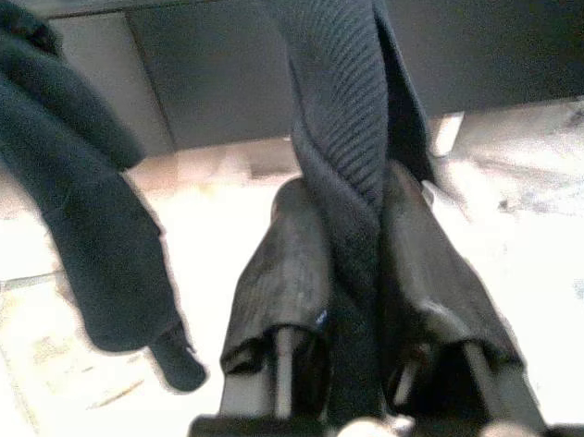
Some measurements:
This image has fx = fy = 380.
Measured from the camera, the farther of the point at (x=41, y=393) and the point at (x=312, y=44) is the point at (x=41, y=393).
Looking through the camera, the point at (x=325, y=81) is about 2.7 inches away.
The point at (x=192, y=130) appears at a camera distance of 32.8 inches.
